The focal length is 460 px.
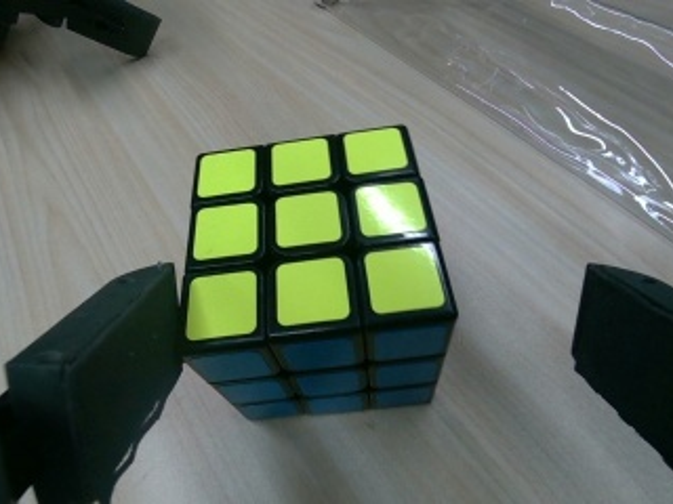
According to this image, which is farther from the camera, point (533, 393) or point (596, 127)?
point (596, 127)

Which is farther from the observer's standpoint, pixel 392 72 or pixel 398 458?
pixel 392 72

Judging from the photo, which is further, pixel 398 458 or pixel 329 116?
pixel 329 116

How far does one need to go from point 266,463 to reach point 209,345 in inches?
2.55

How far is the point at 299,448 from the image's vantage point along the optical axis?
0.130 meters

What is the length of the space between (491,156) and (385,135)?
10.1 centimetres

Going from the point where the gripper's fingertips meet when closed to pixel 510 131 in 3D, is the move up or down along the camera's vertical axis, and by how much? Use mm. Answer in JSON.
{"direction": "up", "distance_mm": 58}

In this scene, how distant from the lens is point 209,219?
0.310 feet

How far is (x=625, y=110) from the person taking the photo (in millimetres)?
193

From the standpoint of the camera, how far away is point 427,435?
0.424ft

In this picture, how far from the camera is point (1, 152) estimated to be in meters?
0.217

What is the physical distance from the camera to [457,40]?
23.1 cm

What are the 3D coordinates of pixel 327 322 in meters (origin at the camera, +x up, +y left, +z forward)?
(-0.012, 0.002, 0.081)

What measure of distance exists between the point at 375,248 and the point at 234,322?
29 mm

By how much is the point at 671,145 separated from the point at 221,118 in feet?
0.630

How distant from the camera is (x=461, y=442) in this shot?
12.7cm

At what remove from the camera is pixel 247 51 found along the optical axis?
24.5 centimetres

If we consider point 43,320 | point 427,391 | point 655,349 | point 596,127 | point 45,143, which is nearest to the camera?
point 655,349

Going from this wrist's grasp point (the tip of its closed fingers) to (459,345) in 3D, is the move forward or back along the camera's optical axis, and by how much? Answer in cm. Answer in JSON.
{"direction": "forward", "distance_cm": 3.1}

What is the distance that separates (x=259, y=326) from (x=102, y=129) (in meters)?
0.187

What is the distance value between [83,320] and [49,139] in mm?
195

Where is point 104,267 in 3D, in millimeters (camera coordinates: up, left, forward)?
(-6, 88, 173)

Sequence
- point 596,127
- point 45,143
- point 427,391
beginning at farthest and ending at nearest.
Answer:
1. point 45,143
2. point 596,127
3. point 427,391

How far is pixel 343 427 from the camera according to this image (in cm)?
13.2

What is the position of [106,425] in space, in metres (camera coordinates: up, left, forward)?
(-0.024, 0.032, 0.063)

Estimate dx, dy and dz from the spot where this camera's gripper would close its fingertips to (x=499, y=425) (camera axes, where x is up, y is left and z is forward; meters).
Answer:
(-0.043, -0.037, 0.016)

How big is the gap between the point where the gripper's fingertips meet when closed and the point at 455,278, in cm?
5.4
